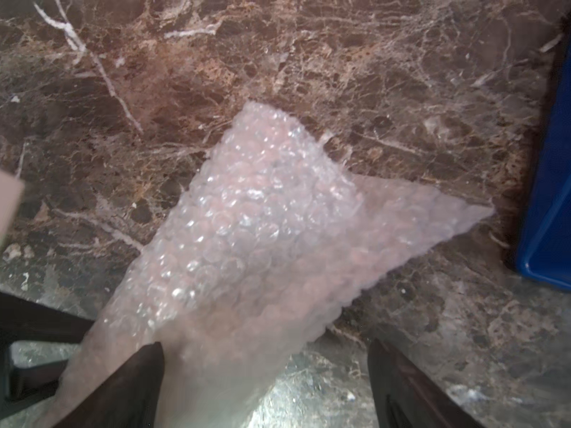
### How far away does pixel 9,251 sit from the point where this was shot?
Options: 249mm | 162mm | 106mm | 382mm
162mm

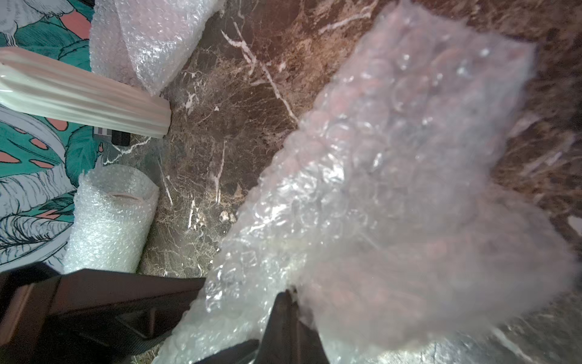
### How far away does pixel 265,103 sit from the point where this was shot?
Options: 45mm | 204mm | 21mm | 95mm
204mm

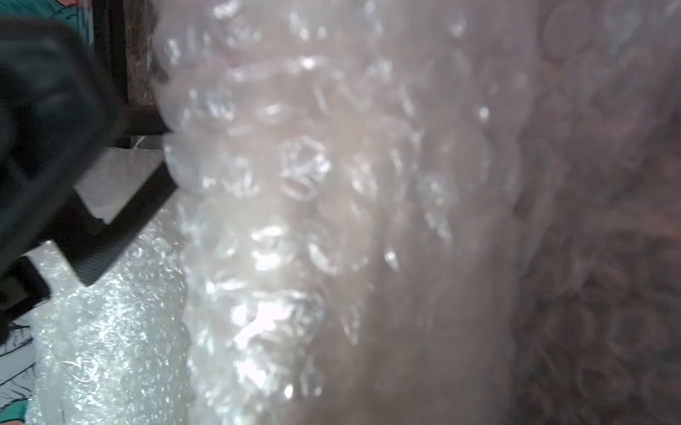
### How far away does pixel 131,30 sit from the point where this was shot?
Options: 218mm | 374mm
374mm

